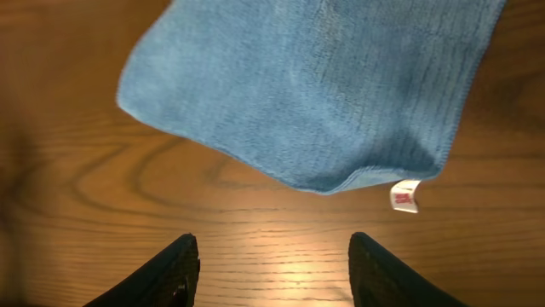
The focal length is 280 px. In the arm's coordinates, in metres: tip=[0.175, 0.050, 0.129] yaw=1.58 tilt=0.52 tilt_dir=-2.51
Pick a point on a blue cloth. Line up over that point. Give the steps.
Blue cloth: pixel (312, 85)
Going straight down, the gripper lands at: (323, 194)
Offset right in the picture: about -0.011 m
Offset up in the picture: about 0.088 m
Picture right, in the arm's axes = (cos(yaw), sin(yaw)) = (cos(1.58), sin(1.58)) = (-0.009, 1.000)
Picture up, in the arm's axes = (-sin(yaw), cos(yaw)) = (-1.000, -0.009)
Move = offset right * picture right + offset up * picture up = -0.011 * (-0.009, 1.000) + 0.088 * (-1.000, -0.009) = (-0.088, -0.012) m
Goal = tip + move = (0.175, 0.050) + (-0.088, -0.012) = (0.087, 0.038) m
Length of the move = sqrt((-0.088)^2 + (-0.012)^2) = 0.089 m
Lined up before the move (within 0.02 m)? 0.089 >= 0.02, so no
